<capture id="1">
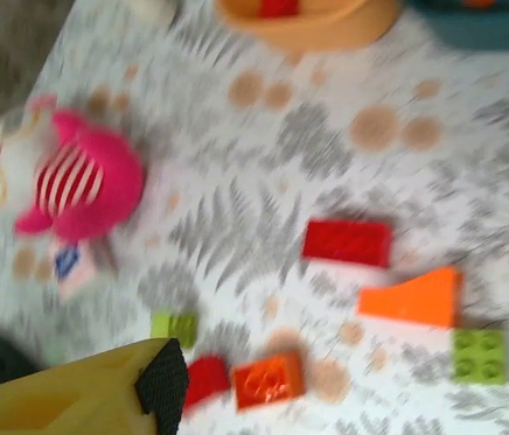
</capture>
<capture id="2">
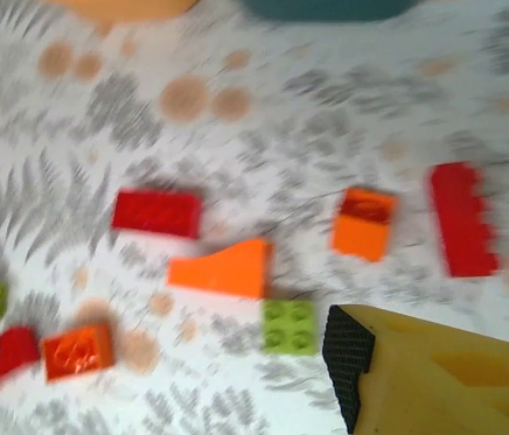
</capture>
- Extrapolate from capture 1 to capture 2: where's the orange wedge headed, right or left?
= left
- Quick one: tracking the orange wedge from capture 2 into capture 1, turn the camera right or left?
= right
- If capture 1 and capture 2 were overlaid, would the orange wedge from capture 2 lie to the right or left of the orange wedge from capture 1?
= left
